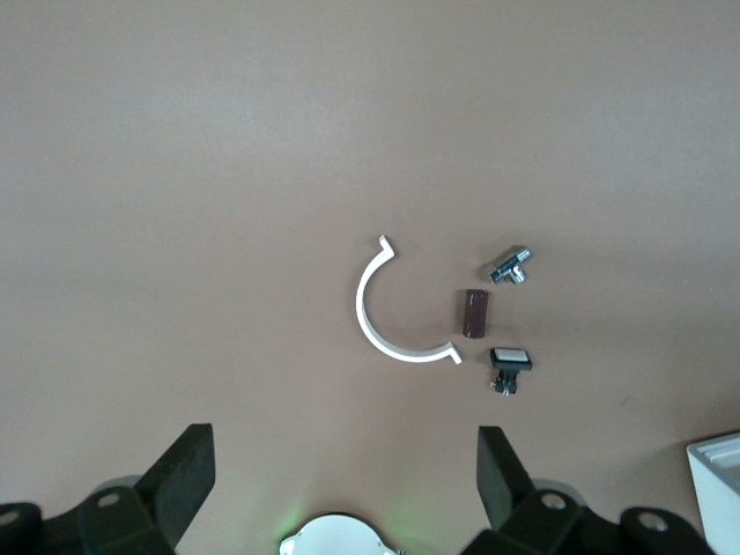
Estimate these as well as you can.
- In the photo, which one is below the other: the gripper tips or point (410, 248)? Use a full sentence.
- In the photo, the gripper tips are below point (410, 248).
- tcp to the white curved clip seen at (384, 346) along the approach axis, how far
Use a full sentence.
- The approach-axis offset between the TCP and the white curved clip seen at (384, 346) is 0.441 metres.
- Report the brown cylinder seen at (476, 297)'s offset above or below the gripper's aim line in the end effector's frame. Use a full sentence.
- In end-effector coordinates, the vertical delta from the gripper's pointing axis to the brown cylinder seen at (476, 297) is 0.006 metres up.
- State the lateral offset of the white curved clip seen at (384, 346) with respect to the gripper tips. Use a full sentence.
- To line the gripper up with the white curved clip seen at (384, 346), it needs to move 0.024 metres right.
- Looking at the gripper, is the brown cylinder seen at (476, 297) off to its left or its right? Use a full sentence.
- To reach the brown cylinder seen at (476, 297), the hand has to go right.
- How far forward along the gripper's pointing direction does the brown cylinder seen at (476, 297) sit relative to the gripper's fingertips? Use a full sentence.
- Depth-wise, along the approach, the brown cylinder seen at (476, 297) lies in front of the fingers by 0.419 metres.
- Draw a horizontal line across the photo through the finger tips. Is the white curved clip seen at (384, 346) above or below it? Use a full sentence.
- In the photo, the white curved clip seen at (384, 346) is above the finger tips.
